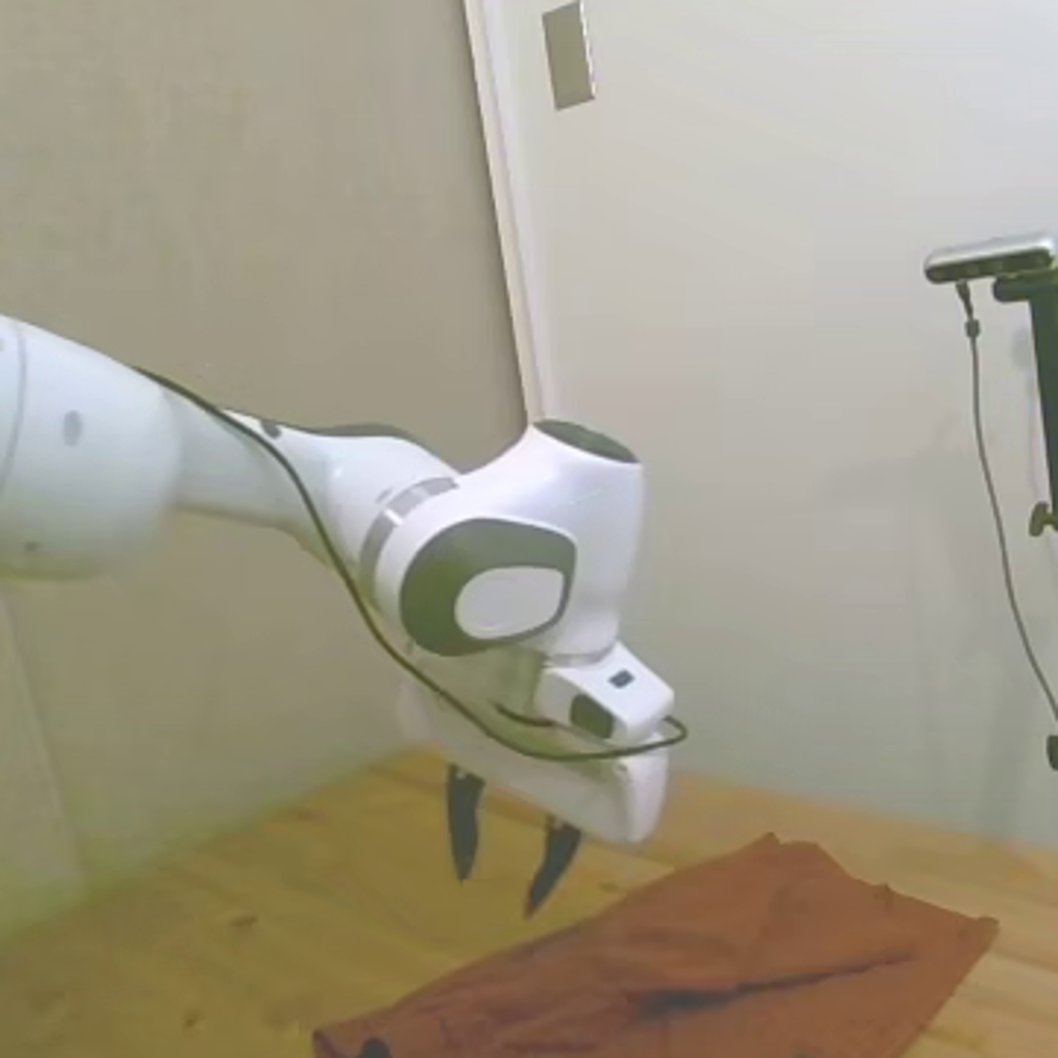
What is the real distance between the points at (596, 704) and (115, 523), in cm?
31.3
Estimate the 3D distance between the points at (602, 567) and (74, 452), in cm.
31.5
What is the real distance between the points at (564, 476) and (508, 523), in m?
0.048
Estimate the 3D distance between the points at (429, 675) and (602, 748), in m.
0.144
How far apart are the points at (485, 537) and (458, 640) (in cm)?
6.0
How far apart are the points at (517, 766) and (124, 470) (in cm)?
36.1
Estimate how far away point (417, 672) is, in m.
0.796
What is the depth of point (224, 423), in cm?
63.1
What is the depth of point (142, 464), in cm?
49.4
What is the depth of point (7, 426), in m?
0.465
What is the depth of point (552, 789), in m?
0.764
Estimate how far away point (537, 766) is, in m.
0.766
